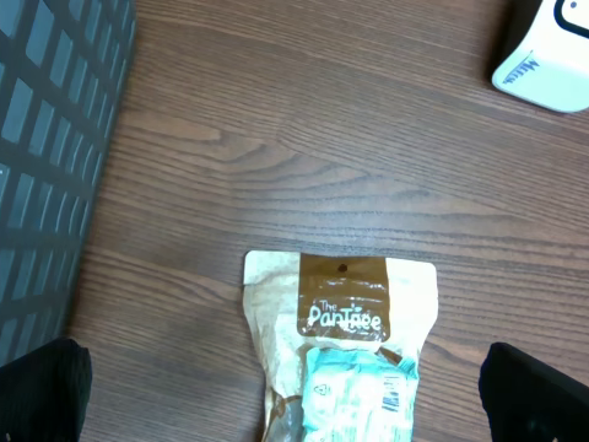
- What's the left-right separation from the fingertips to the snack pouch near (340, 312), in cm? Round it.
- Right: 5 cm.
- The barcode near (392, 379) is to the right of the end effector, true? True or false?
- True.
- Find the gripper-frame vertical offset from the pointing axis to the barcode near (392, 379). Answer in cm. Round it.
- Down: 14 cm.
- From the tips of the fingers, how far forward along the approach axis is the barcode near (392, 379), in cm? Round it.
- 13 cm.
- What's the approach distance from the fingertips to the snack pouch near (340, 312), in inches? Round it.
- 7 in.
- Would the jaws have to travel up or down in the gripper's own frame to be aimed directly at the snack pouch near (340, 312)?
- Down.
